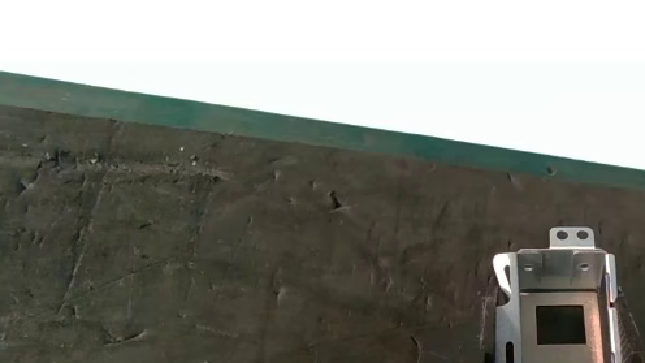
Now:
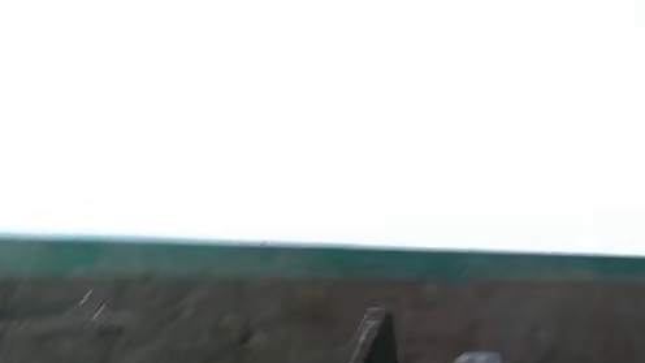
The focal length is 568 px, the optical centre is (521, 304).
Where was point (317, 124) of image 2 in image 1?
[395, 54]
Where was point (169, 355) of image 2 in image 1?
[261, 212]
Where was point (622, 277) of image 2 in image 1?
out of view
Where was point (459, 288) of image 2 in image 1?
[549, 186]
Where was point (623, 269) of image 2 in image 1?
out of view
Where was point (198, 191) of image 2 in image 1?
[277, 108]
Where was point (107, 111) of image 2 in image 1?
[195, 25]
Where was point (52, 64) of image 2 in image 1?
out of view
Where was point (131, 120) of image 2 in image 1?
[218, 35]
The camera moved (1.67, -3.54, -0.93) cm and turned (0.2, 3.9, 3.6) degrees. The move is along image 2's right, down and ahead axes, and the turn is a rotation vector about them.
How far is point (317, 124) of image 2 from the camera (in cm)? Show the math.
In image 1: (395, 54)
Lens distortion: small
Without the rotation = (395, 54) rotated by (-0.2, -3.9, -3.6) degrees = (338, 61)
Shift in y = 61 − 124 = -63 px
Pixels from centre = 61 − 304 = -243 px
Depth = (focal length × move down − pixels from centre × move ahead) ÷ shift = (568 × (-3.54) − (-243) × (-0.93)) ÷ (-63) = (-2010.72 − 225.99) ÷ (-63) = -2236.71 ÷ (-63) = 35.5 cm
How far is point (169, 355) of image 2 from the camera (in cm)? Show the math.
In image 1: (261, 212)
Lens distortion: small
Without the rotation = (261, 212) rotated by (-0.2, -3.9, -3.6) degrees = (207, 229)
Shift in y = 229 − 355 = -126 px
Pixels from centre = 229 − 304 = -75 px
Depth = (focal length × move down − pixels from centre × move ahead) ÷ shift = (568 × (-3.54) − (-75) × (-0.93)) ÷ (-126) = (-2010.72 − 69.75) ÷ (-126) = -2080.47 ÷ (-126) = 16.5 cm
